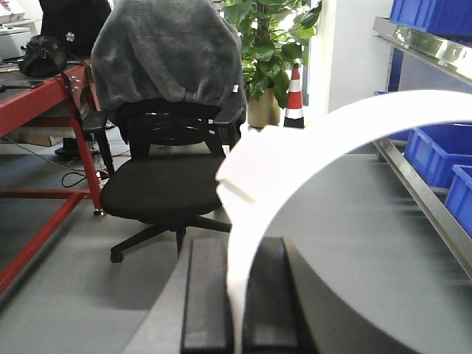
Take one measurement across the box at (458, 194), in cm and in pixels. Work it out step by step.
True size ≈ 18.9 cm
Edge pixels: (458, 165), (458, 221)
Size in the image = 221 - 165 = 56 px
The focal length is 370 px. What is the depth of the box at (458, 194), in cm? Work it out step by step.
Depth = focal length * true size / size in the image = 370 * 18.9 / 56 = 124.9 cm
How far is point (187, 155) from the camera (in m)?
1.72
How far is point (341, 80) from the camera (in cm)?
223.5
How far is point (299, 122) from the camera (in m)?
2.73
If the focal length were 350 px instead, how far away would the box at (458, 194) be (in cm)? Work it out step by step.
Depth = focal length * true size / size in the image = 350 * 18.9 / 56 = 118.1 cm
